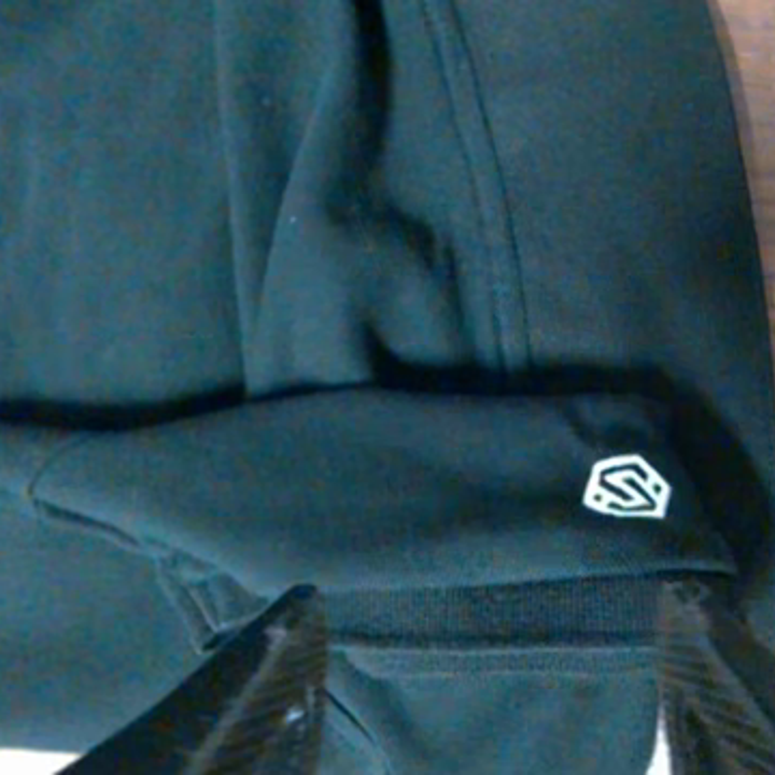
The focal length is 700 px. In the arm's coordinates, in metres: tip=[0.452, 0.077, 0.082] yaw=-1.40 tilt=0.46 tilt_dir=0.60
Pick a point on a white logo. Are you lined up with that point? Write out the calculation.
White logo: at (629, 491)
Spot straight below the gripper: (546, 534)
Error right in the image ≈ 0.018 m
Error up in the image ≈ 0.010 m
Image right, in the arm's axes = (cos(yaw), sin(yaw)) = (cos(-1.40), sin(-1.40)) = (0.170, -0.985)
Image up, in the arm's axes = (-sin(yaw), cos(yaw)) = (0.985, 0.170)
Move = error right * image right + error up * image up = 0.018 * (0.170, -0.985) + 0.010 * (0.985, 0.170) = (0.013, -0.016) m
New position = tip + move = (0.452, 0.077) + (0.013, -0.016) = (0.465, 0.061) m
Length of the move = sqrt(0.013^2 + (-0.016)^2) = 0.021 m
Lined up (within 0.02 m)? 0.021 >= 0.02, so no
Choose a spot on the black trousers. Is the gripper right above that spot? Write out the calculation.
Black trousers: at (285, 270)
Spot straight below the gripper: (546, 534)
Error right in the image ≈ -0.072 m
Error up in the image ≈ 0.064 m
Image right, in the arm's axes = (cos(yaw), sin(yaw)) = (cos(-1.40), sin(-1.40)) = (0.170, -0.985)
Image up, in the arm's axes = (-sin(yaw), cos(yaw)) = (0.985, 0.170)
Move = error right * image right + error up * image up = -0.072 * (0.170, -0.985) + 0.064 * (0.985, 0.170) = (0.051, 0.082) m
New position = tip + move = (0.452, 0.077) + (0.051, 0.082) = (0.503, 0.159) m
Length of the move = sqrt(0.051^2 + 0.082^2) = 0.097 m
Lined up (within 0.02 m)? 0.097 >= 0.02, so no
